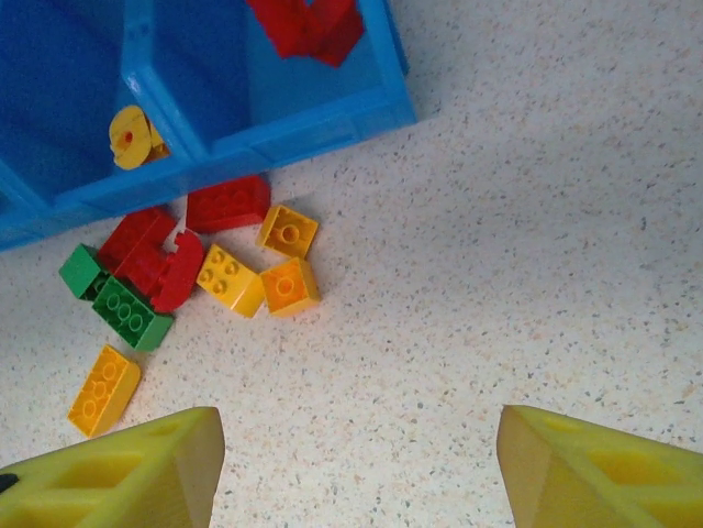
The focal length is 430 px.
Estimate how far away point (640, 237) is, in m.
0.245
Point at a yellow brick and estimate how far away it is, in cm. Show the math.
Pixel: (225, 277)
Edges: (204, 263), (260, 304)
Apparent size = √((260 - 204)² + (304 - 263)²) = 69 px
True size ≈ 5.2 cm
Depth = focal length · true size / apparent size = 430 · 5.2 / 69 = 32.4 cm
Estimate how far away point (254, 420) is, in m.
0.300
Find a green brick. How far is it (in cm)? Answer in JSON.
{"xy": [125, 310], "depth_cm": 34.2}
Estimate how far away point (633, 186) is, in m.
0.253
